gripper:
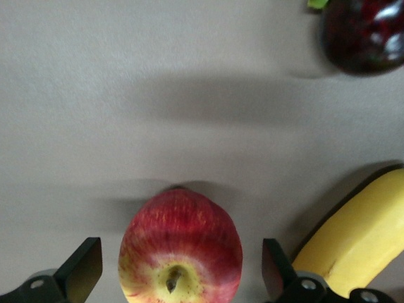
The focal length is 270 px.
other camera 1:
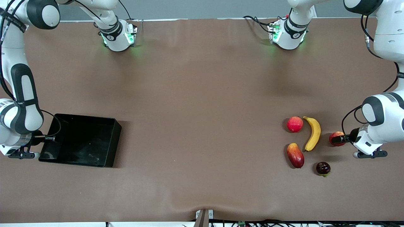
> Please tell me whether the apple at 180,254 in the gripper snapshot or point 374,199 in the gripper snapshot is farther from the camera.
point 374,199 in the gripper snapshot
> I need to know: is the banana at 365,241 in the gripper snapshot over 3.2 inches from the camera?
yes
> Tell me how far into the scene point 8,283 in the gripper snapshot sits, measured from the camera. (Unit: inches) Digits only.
8
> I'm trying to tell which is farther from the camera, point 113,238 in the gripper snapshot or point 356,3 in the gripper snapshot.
point 113,238 in the gripper snapshot
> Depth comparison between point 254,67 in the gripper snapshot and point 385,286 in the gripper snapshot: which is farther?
point 385,286 in the gripper snapshot
